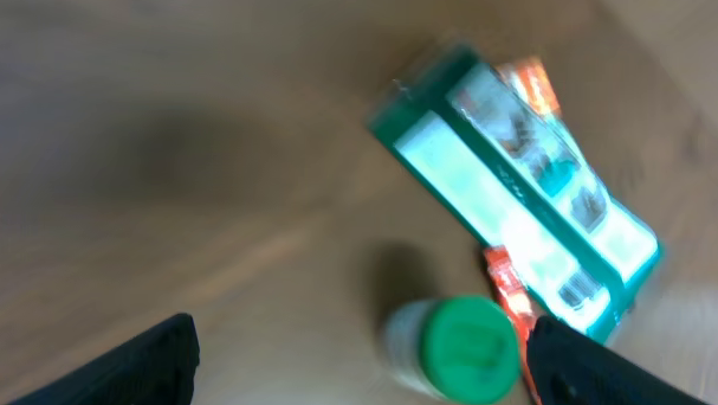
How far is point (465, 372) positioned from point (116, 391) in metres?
0.208

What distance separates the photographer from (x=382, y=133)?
1.184ft

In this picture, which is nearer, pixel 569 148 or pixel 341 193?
pixel 341 193

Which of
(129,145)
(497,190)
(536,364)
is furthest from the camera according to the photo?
(497,190)

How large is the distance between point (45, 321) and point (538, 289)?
38.5cm

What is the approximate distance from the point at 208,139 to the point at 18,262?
0.496 ft

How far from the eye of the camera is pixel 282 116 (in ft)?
1.120

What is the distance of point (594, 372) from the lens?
6.9 centimetres

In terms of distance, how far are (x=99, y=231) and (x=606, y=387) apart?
12.10 inches

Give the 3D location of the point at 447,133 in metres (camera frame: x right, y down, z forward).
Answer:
(0.084, -0.065, 0.362)

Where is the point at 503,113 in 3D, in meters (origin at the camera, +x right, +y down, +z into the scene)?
(0.140, -0.087, 0.370)

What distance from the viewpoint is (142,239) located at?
279 millimetres

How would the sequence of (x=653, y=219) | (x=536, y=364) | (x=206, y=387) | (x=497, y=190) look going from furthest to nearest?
(x=653, y=219) > (x=497, y=190) > (x=206, y=387) > (x=536, y=364)

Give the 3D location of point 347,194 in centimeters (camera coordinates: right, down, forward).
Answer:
(-1.0, -0.7, 33.6)

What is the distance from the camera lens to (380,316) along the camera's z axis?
0.312 meters

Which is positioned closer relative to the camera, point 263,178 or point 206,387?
point 206,387

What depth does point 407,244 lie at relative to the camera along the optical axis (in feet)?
1.110

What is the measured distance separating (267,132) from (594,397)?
0.305 meters

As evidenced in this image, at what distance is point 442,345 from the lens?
0.763 ft

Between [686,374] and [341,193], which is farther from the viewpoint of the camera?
[686,374]

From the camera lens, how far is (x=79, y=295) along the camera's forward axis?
0.844 feet

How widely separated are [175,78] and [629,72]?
557 mm

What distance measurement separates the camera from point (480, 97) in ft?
1.219
